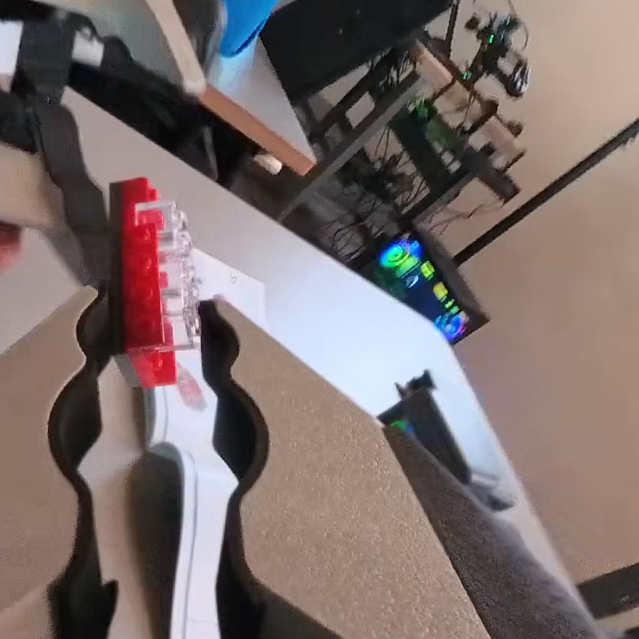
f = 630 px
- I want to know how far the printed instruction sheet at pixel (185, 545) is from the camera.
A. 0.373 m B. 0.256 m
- B
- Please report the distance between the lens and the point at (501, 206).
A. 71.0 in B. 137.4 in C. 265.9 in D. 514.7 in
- B
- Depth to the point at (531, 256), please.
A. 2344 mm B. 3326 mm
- B
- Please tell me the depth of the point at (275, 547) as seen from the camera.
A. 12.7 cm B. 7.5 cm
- B
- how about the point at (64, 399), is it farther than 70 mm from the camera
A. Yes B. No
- A
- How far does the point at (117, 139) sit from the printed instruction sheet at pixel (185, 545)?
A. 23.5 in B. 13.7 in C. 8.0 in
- B
